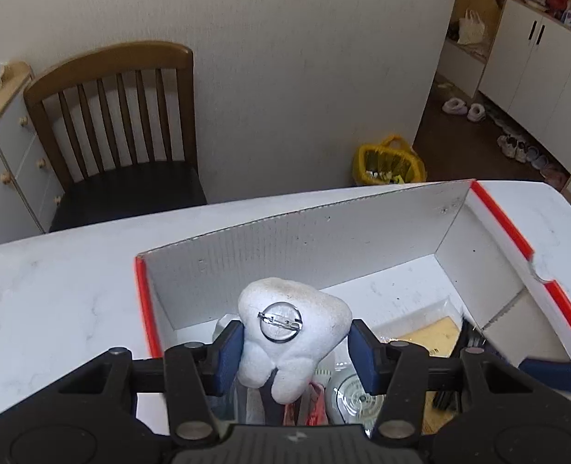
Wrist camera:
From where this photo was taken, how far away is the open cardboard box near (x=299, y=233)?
Approx. 9.6 in
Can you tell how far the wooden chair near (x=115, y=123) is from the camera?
Approx. 33.4 in
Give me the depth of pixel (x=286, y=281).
Approx. 6.2 in
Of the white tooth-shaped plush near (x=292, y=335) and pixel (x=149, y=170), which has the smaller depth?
The white tooth-shaped plush near (x=292, y=335)
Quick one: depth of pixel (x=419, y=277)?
Approx. 13.0 in
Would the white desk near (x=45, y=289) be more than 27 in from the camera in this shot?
No
